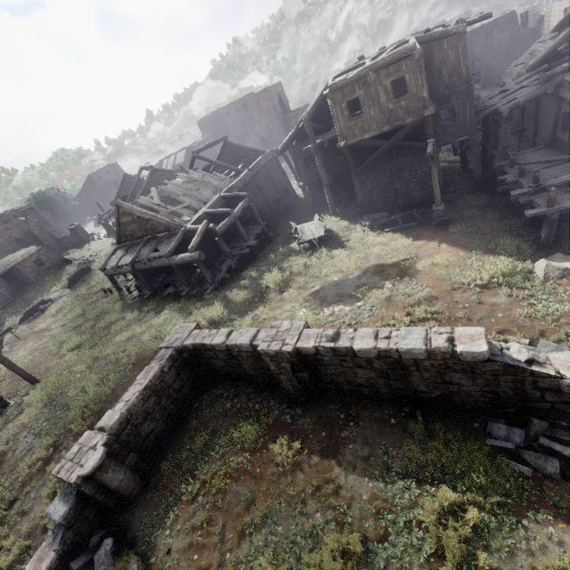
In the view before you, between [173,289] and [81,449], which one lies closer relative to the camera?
[81,449]

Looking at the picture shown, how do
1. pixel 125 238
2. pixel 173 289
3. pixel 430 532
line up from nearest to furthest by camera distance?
pixel 430 532, pixel 173 289, pixel 125 238

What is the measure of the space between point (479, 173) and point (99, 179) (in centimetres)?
8976

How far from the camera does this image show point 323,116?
2450cm

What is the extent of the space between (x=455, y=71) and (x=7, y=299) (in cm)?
4112

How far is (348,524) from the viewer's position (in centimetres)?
654

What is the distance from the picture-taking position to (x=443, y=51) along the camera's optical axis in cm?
1513

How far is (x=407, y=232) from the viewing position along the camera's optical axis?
55.7 ft

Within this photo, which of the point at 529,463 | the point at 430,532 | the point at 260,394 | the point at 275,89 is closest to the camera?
the point at 430,532

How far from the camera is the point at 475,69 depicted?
165 feet

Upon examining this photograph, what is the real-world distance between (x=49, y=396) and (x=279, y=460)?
1253 cm

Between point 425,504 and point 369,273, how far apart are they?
1025 centimetres

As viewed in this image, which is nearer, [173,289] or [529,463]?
[529,463]

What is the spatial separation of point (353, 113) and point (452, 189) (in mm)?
9366

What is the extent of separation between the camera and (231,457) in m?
8.87

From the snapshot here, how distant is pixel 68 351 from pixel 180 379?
42.1 feet

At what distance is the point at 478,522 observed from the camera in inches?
226

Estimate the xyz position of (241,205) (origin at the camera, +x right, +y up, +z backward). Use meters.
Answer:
(-3.16, 5.84, -20.88)

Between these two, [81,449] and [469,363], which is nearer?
[469,363]

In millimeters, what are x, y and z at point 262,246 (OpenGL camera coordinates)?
(-1876, 3201, -23547)

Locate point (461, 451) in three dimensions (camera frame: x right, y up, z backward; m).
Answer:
(4.34, -4.08, -7.00)

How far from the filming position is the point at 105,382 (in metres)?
13.4

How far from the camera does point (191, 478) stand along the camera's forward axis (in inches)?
343
